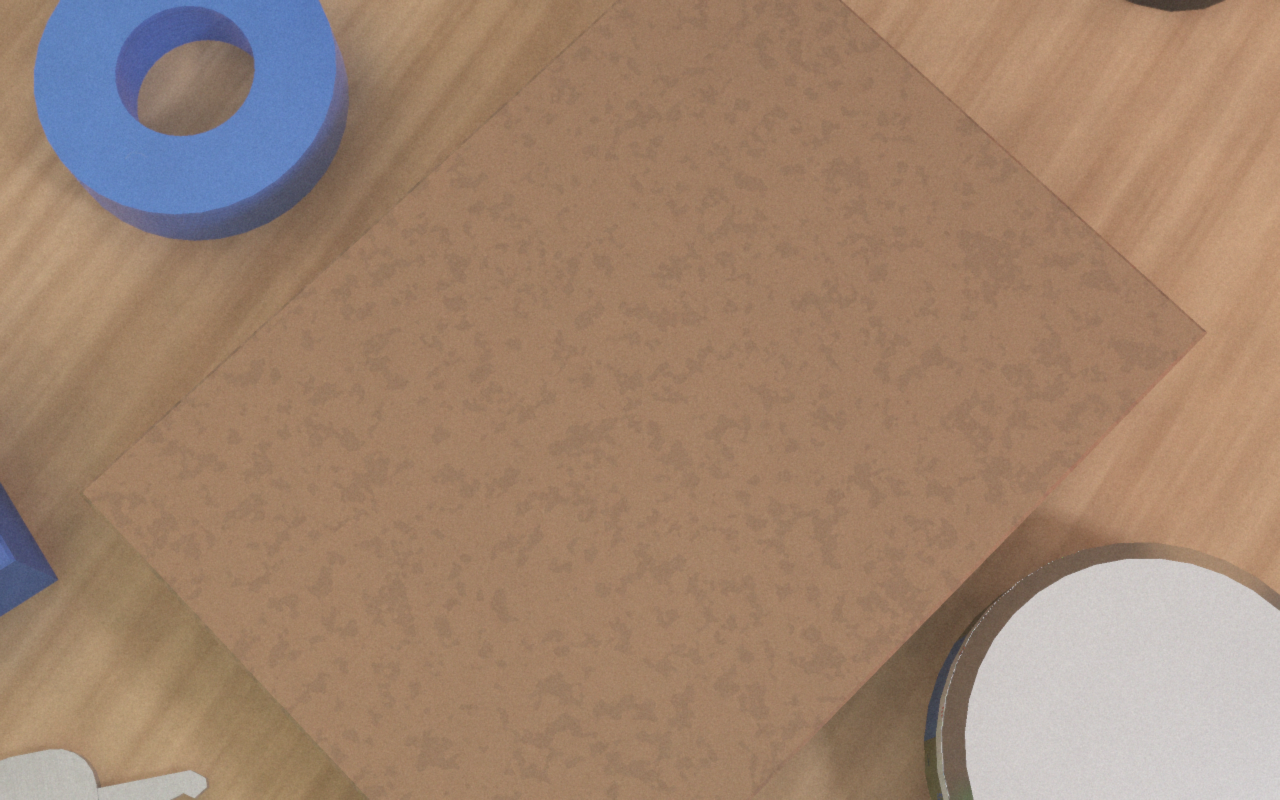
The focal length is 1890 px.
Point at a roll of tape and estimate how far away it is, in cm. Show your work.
Position in the image: (216, 162)
Endpoints: (40, 120), (346, 120)
Span in the image = 346 − 40 = 306 px
Real span ≈ 6.9 cm
Depth = focal length × real span / span in the image = 1890 × 6.9 / 306 = 42.6 cm
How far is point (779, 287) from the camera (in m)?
0.390
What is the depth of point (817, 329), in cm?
38.8
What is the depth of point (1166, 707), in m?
0.382
